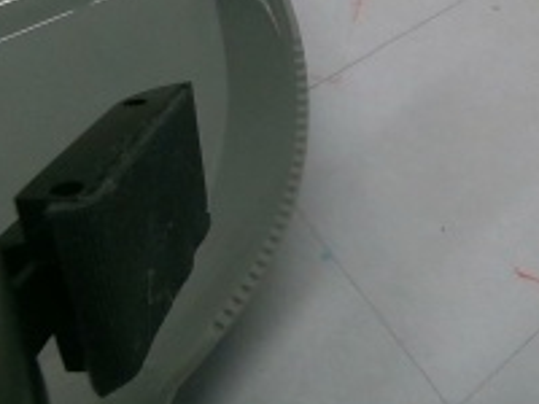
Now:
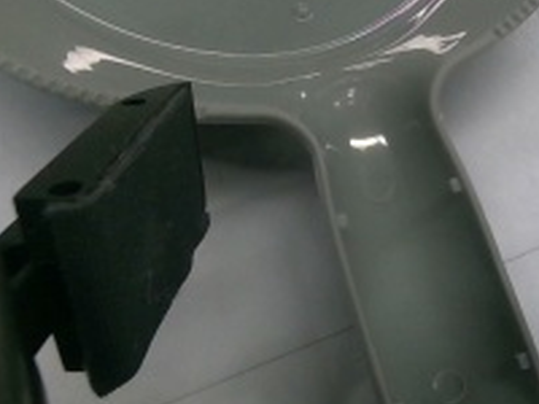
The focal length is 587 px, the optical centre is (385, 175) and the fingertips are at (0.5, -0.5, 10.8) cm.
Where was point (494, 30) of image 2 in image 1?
[234, 300]
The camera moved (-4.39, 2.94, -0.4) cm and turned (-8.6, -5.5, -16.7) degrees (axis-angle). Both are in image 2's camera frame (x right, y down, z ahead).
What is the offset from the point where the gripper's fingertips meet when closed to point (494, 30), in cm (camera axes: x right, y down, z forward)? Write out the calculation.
Same point in image 1: (234, 300)
Lens distortion: small
With the camera's turn undone = (234, 300) rotated by (8.6, 5.5, 16.7) degrees = (278, 171)
Parallax in x = 278 - 494 = -216 px
Pixels from centre = 278 - 385 = -107 px
Depth = (focal length · move right - pixels from centre · move ahead) / parallax = (587 · (-4.39) - (-107) · (-0.4)) / (-216) = (-2576.93 - 42.8) / (-216) = -2619.73 / (-216) = 12.1 cm
Right of the camera = (x - centre x) · depth / focal length = (494 - 385) · 12.1 / 587 = 2.2 cm
Down from the camera = (y - centre y) · depth / focal length = (30 - 175) · 12.1 / 587 = -3.0 cm
Offset = (right, down, depth) - fingertips = (2.2, -3.0, 12.1) - (0.5, -0.5, 10.8) = (1.7, -2.5, 1.3) cm
Is that point where the fingertips would close? no
